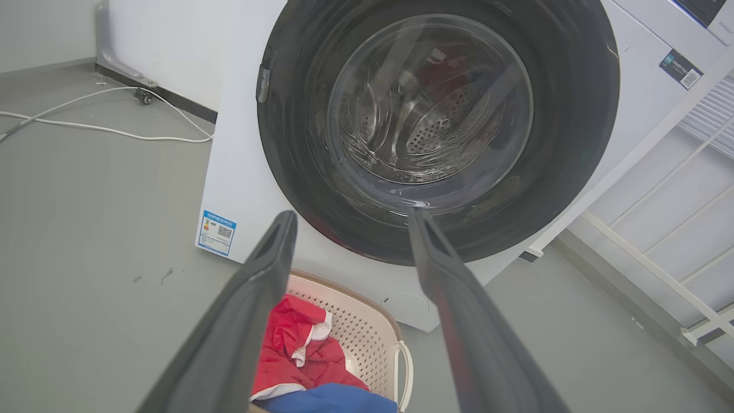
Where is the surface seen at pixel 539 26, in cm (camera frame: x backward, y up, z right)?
(-32.4, 20.4, 21.0)

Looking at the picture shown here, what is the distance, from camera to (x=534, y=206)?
1.438 ft

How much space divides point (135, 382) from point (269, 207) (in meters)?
0.348

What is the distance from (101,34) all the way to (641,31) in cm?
143.2

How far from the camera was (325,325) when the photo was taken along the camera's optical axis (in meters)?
0.535

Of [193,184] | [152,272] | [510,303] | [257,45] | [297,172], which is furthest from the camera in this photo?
[510,303]

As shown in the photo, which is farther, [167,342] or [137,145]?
[137,145]

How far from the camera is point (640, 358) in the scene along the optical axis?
1.091m

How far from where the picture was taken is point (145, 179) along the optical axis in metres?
0.743

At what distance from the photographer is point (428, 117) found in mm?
466

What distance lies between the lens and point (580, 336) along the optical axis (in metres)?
1.037

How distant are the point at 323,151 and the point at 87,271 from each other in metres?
0.515

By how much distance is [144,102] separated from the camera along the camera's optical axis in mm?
988

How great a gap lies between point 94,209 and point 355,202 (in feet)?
2.003

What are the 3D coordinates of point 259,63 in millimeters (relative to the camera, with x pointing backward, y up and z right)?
(-396, 192, -148)

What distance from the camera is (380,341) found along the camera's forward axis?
55.3 centimetres

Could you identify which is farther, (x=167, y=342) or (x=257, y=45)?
(x=167, y=342)

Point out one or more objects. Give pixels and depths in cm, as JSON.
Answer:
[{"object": "white rack", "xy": [664, 276], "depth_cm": 144.3}, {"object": "washing machine door", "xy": [297, 154], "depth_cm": 44.2}]
